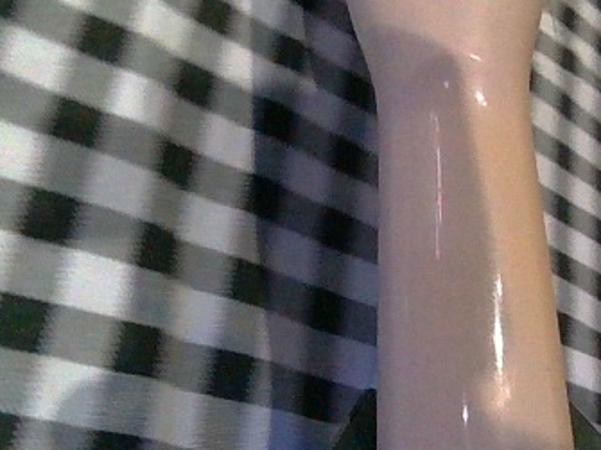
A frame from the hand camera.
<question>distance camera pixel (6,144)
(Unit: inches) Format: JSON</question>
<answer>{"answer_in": 5.1}</answer>
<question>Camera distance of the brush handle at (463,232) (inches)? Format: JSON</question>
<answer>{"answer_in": 3.5}</answer>
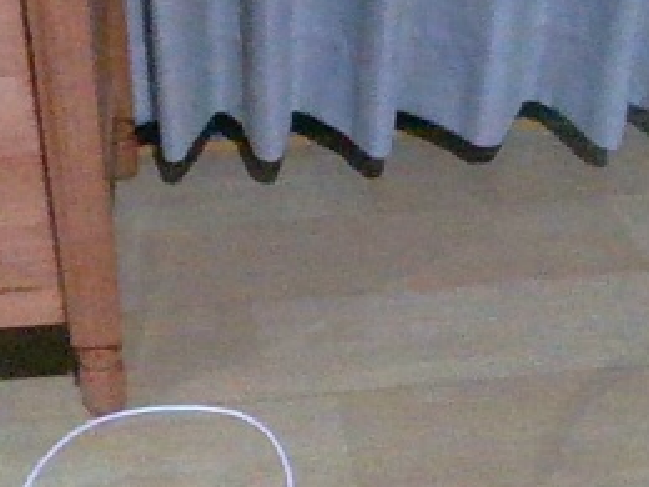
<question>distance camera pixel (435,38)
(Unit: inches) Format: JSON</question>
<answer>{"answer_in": 37.8}</answer>
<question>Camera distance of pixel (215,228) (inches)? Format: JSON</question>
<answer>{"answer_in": 42.2}</answer>
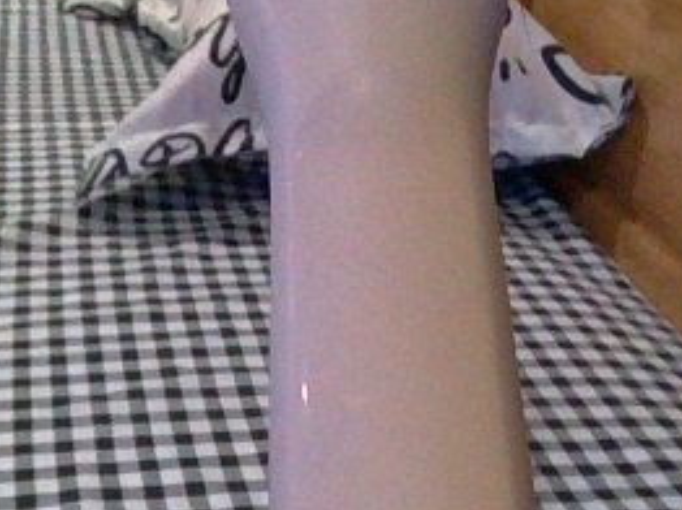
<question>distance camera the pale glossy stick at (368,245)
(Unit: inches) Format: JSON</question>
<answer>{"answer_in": 3.7}</answer>
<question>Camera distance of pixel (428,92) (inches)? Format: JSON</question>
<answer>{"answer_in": 4.1}</answer>
